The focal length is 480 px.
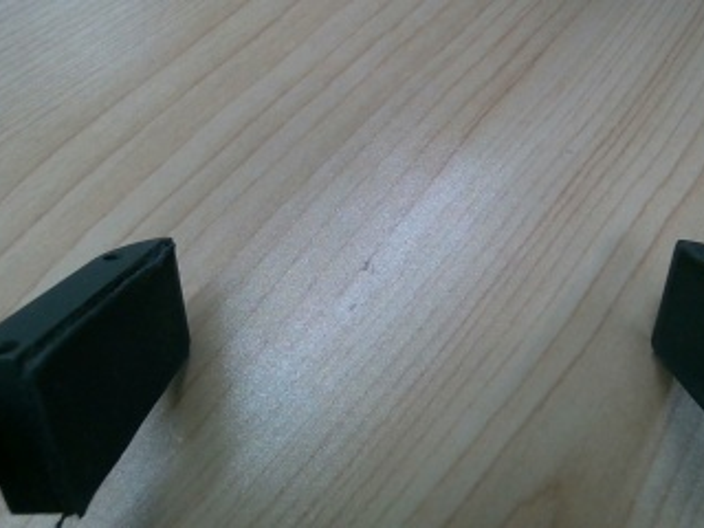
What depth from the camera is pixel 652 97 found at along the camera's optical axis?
0.119 meters

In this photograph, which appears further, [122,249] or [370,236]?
[370,236]

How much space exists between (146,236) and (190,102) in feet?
0.124

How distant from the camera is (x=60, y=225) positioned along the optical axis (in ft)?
0.369

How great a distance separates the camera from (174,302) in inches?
3.33

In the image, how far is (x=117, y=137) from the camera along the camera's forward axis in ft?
0.397

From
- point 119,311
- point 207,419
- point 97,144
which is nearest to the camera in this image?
point 119,311

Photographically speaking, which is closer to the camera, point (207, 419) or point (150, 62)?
point (207, 419)

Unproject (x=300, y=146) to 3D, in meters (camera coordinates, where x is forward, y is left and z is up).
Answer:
(0.118, 0.012, 0.029)

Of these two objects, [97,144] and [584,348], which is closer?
[584,348]

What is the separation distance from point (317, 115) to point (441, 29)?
4.4 cm

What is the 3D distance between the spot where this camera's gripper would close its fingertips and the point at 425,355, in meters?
0.021

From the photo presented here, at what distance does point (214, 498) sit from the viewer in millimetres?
90

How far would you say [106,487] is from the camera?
0.300ft

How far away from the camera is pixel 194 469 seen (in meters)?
0.092

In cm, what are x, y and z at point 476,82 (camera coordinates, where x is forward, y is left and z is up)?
(12.3, -3.3, 4.8)

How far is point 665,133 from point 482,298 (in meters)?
0.067

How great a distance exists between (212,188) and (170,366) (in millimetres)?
44

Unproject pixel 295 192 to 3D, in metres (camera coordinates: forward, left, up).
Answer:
(0.113, 0.013, 0.017)

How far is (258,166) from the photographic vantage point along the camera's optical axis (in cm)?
11.6

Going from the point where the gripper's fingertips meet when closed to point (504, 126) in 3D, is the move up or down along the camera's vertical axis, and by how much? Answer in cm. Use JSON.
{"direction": "up", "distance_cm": 3.7}

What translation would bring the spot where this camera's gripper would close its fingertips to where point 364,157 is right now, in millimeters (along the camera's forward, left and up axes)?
(5, 16, 28)

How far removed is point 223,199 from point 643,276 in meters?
0.097

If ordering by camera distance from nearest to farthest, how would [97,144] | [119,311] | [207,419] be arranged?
[119,311]
[207,419]
[97,144]

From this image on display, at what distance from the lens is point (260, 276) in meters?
0.106

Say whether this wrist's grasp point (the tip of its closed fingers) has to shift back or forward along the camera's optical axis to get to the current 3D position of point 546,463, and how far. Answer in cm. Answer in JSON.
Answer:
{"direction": "back", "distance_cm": 2.2}
